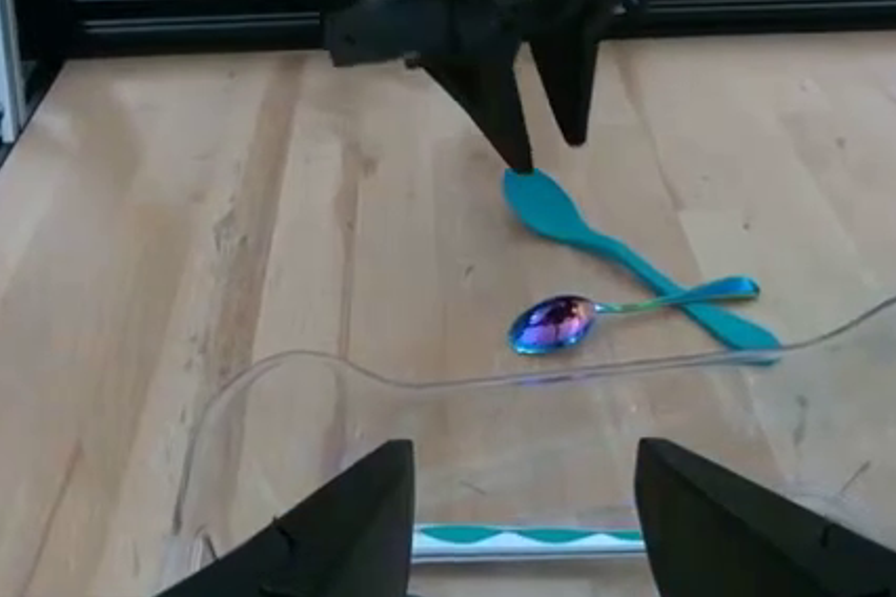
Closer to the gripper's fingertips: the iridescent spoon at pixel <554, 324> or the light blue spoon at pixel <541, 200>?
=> iridescent spoon
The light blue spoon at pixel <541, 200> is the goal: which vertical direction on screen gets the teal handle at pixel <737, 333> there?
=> up
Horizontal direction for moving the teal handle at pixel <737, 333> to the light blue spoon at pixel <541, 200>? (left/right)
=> left
